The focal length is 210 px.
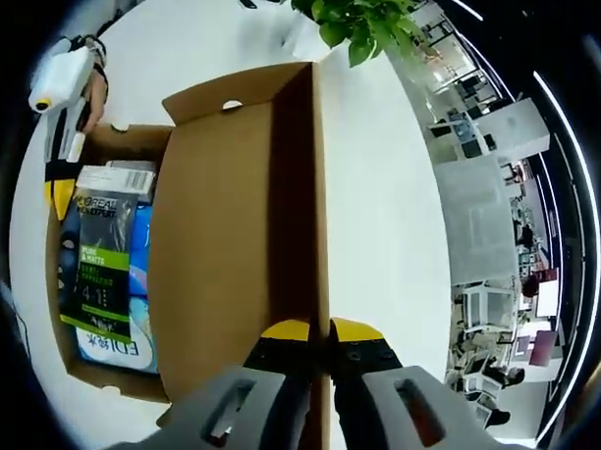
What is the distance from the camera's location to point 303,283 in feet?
0.415

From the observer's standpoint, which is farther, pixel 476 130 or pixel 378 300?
pixel 476 130

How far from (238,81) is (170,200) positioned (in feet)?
0.400

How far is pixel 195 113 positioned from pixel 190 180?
0.080 meters

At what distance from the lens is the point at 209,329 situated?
0.129 meters

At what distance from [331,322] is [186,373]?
0.472 ft

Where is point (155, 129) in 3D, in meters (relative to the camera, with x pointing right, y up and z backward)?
(-0.161, 0.104, -0.169)

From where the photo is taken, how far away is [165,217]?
156 mm

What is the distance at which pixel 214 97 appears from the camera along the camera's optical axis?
15.9 cm

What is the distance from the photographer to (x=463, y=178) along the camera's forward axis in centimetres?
55.7

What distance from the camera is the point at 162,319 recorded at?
5.38 inches

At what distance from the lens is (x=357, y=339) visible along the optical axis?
7.9 cm

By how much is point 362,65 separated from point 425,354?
979mm

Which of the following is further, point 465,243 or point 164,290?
point 465,243

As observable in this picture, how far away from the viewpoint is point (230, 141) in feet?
0.534

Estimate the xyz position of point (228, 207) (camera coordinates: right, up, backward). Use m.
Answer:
(-0.054, 0.013, -0.148)
